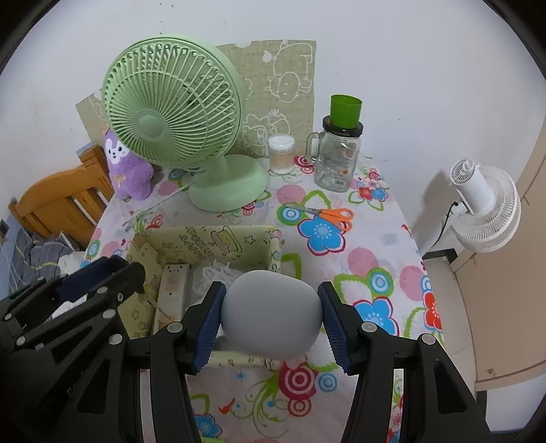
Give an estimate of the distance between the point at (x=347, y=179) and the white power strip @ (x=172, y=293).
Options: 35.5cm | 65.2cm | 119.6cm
35.5cm
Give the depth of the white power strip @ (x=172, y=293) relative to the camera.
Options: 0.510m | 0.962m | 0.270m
0.270m
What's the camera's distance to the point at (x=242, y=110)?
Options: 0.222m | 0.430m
0.222m
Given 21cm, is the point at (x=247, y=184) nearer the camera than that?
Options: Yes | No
No
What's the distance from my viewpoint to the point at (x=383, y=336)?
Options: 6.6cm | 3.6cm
6.6cm
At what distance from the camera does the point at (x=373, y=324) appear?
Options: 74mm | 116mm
74mm
